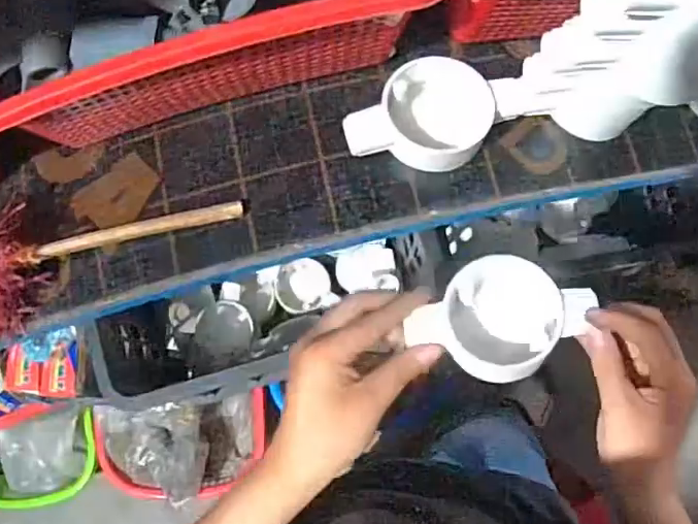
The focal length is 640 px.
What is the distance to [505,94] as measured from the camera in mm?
375

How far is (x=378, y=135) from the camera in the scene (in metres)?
0.373

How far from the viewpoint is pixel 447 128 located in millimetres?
381

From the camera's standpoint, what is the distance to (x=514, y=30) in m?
0.370

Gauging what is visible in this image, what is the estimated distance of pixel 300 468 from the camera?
1.056 ft

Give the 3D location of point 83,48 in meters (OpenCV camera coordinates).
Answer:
(-0.138, -0.115, 0.299)

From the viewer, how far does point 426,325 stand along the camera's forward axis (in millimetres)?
344

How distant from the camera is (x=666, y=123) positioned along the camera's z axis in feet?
1.305

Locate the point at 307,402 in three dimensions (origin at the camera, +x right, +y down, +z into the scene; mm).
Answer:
(-22, 72, 325)

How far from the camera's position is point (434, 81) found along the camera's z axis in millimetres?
388

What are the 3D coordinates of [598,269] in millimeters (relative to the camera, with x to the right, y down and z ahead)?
(317, 3, 770)

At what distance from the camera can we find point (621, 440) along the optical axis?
0.318 metres
